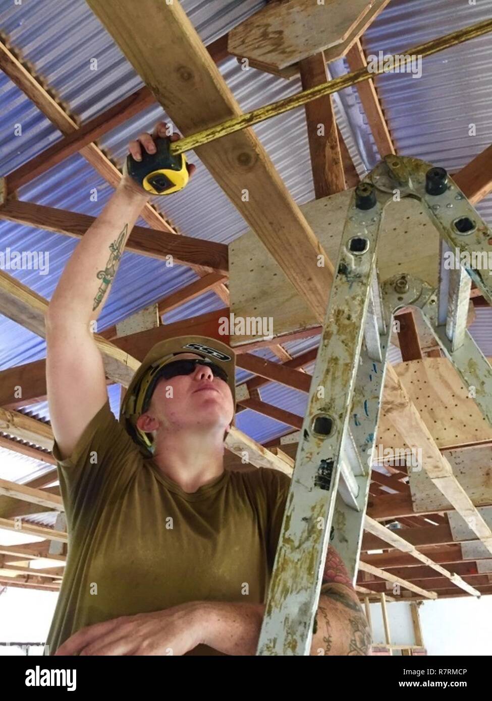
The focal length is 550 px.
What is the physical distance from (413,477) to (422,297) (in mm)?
3480

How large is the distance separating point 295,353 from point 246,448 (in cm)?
348

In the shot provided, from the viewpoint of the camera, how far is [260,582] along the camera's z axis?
1.35m

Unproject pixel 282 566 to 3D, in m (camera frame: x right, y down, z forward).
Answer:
(0.06, 0.36, 0.92)

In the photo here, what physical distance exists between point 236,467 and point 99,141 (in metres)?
2.53

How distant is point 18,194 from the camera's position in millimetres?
3861

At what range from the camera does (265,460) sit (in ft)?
11.0

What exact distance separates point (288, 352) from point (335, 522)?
16.2 ft

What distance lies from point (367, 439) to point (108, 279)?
85cm

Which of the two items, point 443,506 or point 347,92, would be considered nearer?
point 347,92

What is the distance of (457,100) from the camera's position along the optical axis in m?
3.67

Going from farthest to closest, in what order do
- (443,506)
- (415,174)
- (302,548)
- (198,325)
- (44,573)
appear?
(44,573) > (443,506) > (198,325) > (415,174) > (302,548)

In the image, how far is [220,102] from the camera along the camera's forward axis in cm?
109

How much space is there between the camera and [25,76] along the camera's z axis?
3.15 meters

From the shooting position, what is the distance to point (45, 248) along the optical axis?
4164mm

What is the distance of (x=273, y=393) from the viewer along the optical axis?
7188 mm

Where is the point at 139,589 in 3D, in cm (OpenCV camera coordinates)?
(-24, 53, 123)

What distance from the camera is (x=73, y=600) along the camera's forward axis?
4.12 ft

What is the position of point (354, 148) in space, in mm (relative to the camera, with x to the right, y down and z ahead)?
(841, -1559, 4258)

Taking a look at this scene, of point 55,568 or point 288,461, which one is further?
point 55,568

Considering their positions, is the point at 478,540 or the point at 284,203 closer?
the point at 284,203

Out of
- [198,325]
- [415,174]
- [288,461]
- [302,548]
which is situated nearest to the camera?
[302,548]

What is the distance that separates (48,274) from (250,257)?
221cm
